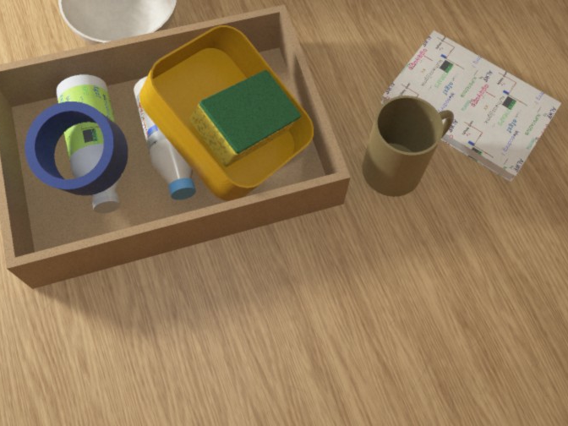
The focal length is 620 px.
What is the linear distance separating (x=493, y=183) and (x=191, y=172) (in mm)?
384

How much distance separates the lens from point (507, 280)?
0.738 metres

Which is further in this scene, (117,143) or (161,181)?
(161,181)

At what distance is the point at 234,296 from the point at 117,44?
1.121ft

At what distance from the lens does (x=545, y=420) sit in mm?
674

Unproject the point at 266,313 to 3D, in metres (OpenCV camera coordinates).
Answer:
(-0.020, 0.116, 0.718)

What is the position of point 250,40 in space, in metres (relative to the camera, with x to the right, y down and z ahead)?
(-0.044, -0.231, 0.832)

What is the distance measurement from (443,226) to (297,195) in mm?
194

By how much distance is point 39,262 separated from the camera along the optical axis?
66.7 centimetres

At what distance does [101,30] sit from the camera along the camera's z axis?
0.867m

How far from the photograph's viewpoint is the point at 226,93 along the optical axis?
0.707m

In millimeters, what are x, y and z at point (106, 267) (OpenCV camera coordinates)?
(-206, 64, 734)

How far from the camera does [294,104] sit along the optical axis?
29.68 inches

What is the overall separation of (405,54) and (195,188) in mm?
353

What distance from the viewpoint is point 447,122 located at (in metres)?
0.745

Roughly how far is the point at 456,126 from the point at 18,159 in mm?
556

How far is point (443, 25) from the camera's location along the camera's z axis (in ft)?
2.917

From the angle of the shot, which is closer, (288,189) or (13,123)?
(288,189)

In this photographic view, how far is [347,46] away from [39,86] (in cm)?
41.3

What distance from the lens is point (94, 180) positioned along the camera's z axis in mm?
676
